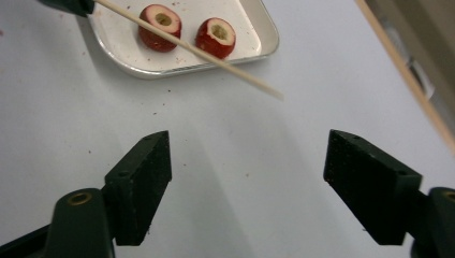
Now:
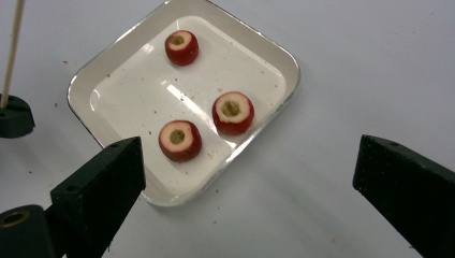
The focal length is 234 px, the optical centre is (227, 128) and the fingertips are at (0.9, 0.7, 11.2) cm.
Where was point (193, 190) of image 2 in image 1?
[151, 73]
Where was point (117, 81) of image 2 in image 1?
out of view
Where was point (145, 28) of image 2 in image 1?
out of view
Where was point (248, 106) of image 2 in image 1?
[233, 39]
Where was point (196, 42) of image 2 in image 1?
out of view
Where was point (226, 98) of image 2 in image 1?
[219, 23]
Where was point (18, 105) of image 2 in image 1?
out of view
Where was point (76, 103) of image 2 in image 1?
out of view
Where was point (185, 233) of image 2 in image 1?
[119, 107]
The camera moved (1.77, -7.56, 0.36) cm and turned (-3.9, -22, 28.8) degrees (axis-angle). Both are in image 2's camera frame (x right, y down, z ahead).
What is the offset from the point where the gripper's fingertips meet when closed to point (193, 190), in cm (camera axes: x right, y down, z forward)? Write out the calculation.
Same point in image 1: (151, 73)
Lens distortion: small
Corrected for the turn = (151, 73) rotated by (3.9, 22, -28.8) degrees = (220, 80)
Parallax in y = 80 − 190 = -110 px
Pixels from centre = 80 − 128 = -48 px
Depth = (focal length × move down − pixels from centre × move ahead) ÷ parallax = (234 × (-7.56) − (-48) × 0.36) ÷ (-110) = (-1769.04 − (-17.28)) ÷ (-110) = -1751.76 ÷ (-110) = 15.9 cm
Right of the camera = (x − centre x) × depth ÷ focal length = (193 − 227) × 15.9 ÷ 234 = -2.3 cm
Down from the camera = (y − centre y) × depth ÷ focal length = (190 − 128) × 15.9 ÷ 234 = 4.2 cm
Offset = (right, down, depth) − fingertips = (-2.3, 4.2, 15.9) − (0.9, 0.7, 11.2) = (-3.2, 3.5, 4.7) cm
Between the fingers? no
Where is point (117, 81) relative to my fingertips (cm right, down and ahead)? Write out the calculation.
Same point in image 1: out of view, so can't triangulate
Estimated depth ≈ 21.0 cm
Right of the camera = (x − centre x) × depth ÷ focal length = (117 − 227) × 21.0 ÷ 234 = -9.9 cm
Down from the camera = (y − centre y) × depth ÷ focal length = (81 − 128) × 21.0 ÷ 234 = -4.2 cm
Offset = (right, down, depth) − fingertips = (-9.9, -4.2, 21.0) − (0.9, 0.7, 11.2) = (-10.8, -4.9, 9.8) cm
Between the fingers? no
